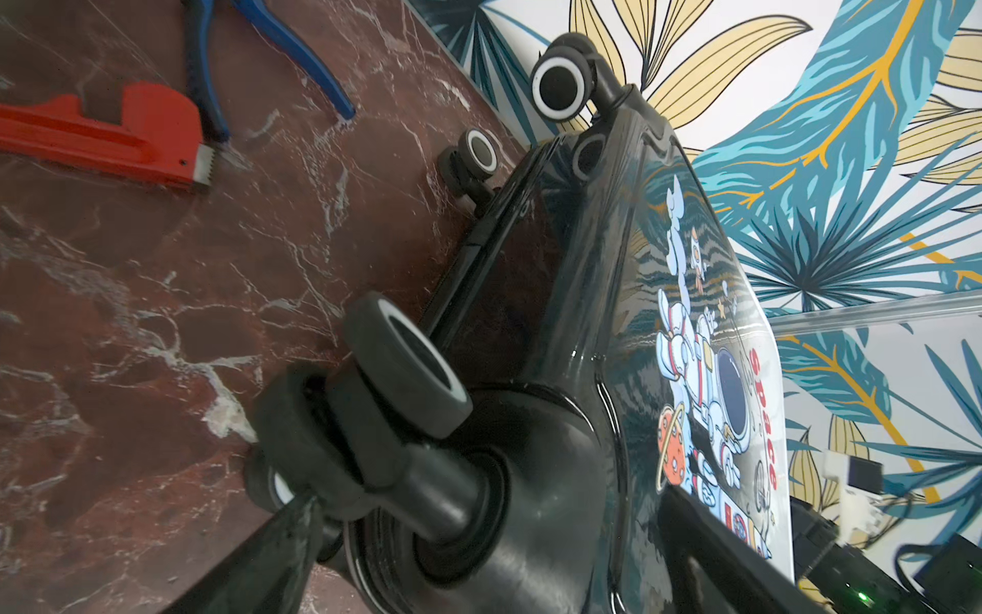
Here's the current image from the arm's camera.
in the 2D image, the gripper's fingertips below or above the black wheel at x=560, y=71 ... below
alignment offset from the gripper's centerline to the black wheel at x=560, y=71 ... right 6.0 centimeters, up 12.2 centimeters
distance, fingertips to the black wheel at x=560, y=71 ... 30.7 centimeters
